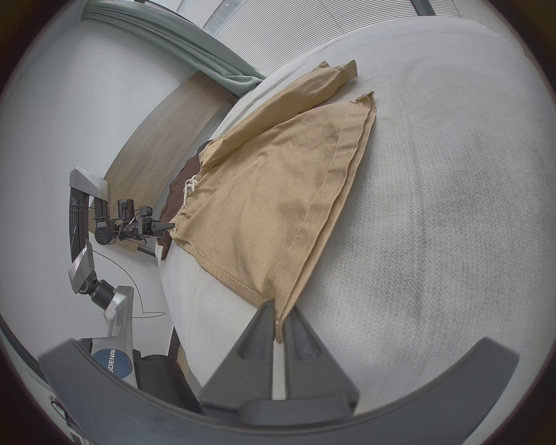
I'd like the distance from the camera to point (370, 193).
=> Depth: 3.5 inches.
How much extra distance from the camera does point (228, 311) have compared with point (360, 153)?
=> I'd say 1.5 inches.
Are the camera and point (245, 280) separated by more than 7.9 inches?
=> No
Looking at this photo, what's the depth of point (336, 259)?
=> 3.5 inches or so.
